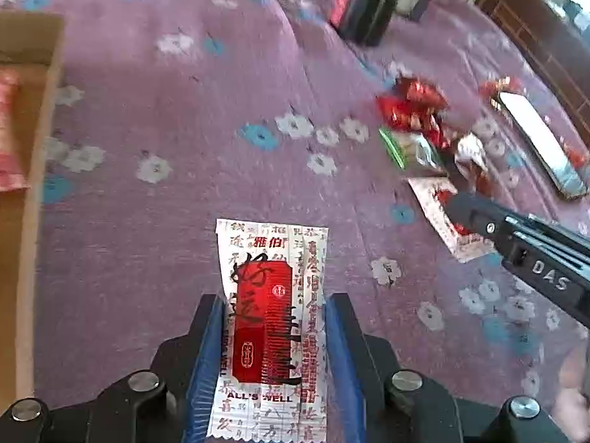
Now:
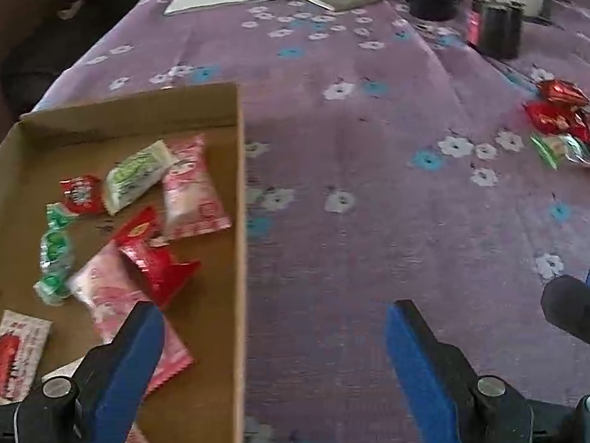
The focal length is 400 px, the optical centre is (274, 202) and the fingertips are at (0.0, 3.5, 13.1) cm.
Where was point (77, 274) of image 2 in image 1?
out of view
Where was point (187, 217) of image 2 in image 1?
out of view
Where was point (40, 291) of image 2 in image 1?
out of view
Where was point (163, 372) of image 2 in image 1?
out of view
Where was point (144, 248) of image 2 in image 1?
out of view
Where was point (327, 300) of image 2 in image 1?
[123, 289]
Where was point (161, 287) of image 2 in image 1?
out of view
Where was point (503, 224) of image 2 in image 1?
[337, 219]
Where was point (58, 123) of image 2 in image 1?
out of view
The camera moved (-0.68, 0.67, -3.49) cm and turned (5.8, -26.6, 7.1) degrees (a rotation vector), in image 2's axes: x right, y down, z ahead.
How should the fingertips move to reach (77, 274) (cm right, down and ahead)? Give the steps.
Match in image 1: out of view, so can't triangulate
Depth by eye ≈ 20.8 cm
Right of the camera ≈ -11.3 cm
Down from the camera ≈ 4.2 cm
Offset = (right, down, depth) - fingertips = (-11.3, 4.2, 20.8) - (0.0, 3.5, 13.1) = (-11.3, 0.7, 7.7) cm
Between the fingers? no
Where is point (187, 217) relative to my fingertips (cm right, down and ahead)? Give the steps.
Match in image 1: out of view, so can't triangulate
Depth by eye ≈ 23.3 cm
Right of the camera = (x - centre x) * depth / focal length = (187 - 274) * 23.3 / 400 = -5.1 cm
Down from the camera = (y - centre y) * depth / focal length = (217 - 202) * 23.3 / 400 = 0.9 cm
Offset = (right, down, depth) - fingertips = (-5.1, 0.9, 23.3) - (0.0, 3.5, 13.1) = (-5.1, -2.6, 10.2) cm
Between the fingers? no
